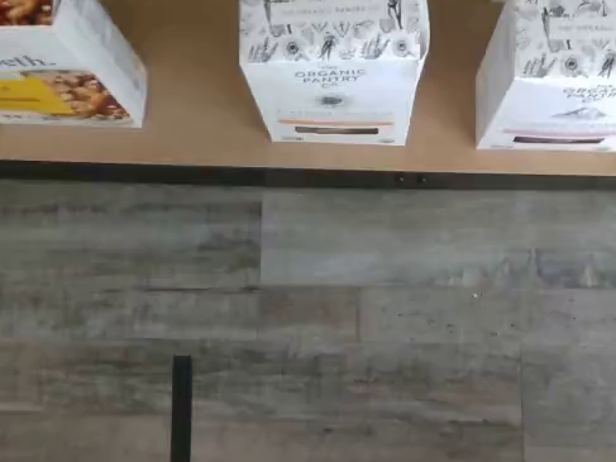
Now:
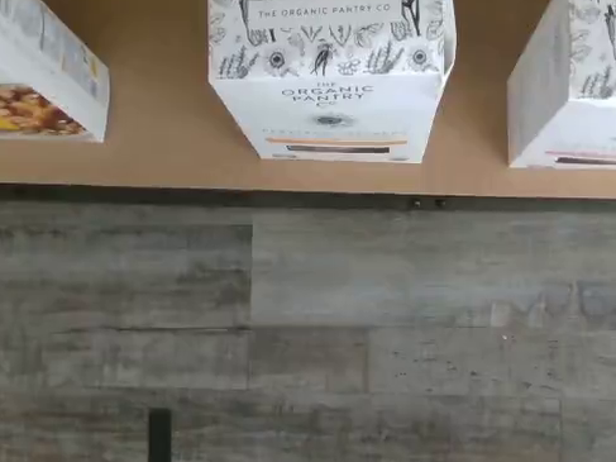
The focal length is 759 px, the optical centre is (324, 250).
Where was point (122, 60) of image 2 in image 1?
[158, 59]
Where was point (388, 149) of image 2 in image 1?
[378, 131]
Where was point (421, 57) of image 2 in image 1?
[403, 46]
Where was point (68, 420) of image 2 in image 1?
[104, 367]
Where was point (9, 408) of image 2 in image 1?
[53, 356]
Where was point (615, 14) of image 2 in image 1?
[549, 14]
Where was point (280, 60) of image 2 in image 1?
[294, 48]
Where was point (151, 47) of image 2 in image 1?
[181, 50]
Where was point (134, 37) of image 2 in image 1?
[167, 42]
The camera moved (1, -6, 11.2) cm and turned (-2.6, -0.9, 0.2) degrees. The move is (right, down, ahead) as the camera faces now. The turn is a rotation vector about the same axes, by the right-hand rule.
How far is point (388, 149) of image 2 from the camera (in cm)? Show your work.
In image 1: (378, 131)
Lens distortion: small
Without the rotation = (378, 131) rotated by (2.6, 0.9, -0.2) degrees = (390, 95)
Disparity in y = 95 - 149 = -54 px
Pixels from centre = 95 - 250 = -155 px
Depth = (focal length * move down - pixels from centre * move ahead) / disparity = (759 * (-6) - (-155) * 11.2) / (-54) = (-4554 - (-1736)) / (-54) = -2818 / (-54) = 52.2 cm
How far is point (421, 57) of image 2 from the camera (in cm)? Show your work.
In image 1: (403, 46)
Lens distortion: small
Without the rotation = (403, 46) rotated by (2.6, 0.9, -0.2) degrees = (415, 8)
Disparity in y = 8 - 57 = -49 px
Pixels from centre = 8 - 250 = -242 px
Depth = (focal length * move down - pixels from centre * move ahead) / disparity = (759 * (-6) - (-242) * 11.2) / (-49) = (-4554 - (-2710.4)) / (-49) = -1843.6 / (-49) = 37.6 cm
